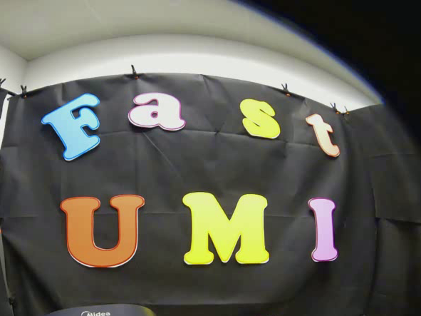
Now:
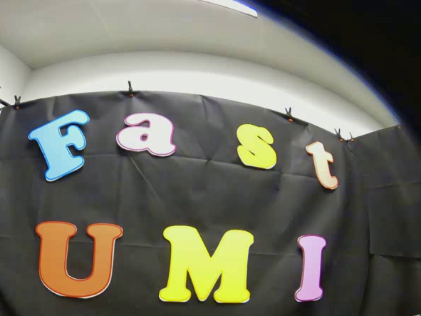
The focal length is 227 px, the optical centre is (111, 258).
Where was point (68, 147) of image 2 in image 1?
[83, 128]
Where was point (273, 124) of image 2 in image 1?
[273, 98]
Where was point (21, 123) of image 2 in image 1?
[31, 110]
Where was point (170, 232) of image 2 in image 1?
[189, 199]
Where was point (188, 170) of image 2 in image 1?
[199, 142]
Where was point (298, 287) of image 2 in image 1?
[313, 247]
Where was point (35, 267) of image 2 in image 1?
[63, 241]
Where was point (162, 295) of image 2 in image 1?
[187, 259]
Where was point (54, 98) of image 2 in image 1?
[61, 84]
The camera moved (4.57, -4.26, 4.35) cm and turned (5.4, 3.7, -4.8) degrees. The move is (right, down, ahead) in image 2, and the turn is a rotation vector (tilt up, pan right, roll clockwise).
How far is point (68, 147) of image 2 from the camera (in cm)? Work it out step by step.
Same point in image 1: (83, 128)
Lens distortion: too large to triangulate
Depth by eye ≈ 79.7 cm
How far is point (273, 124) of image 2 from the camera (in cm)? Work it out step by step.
Same point in image 1: (273, 98)
Lens distortion: too large to triangulate
Depth by eye ≈ 66.4 cm
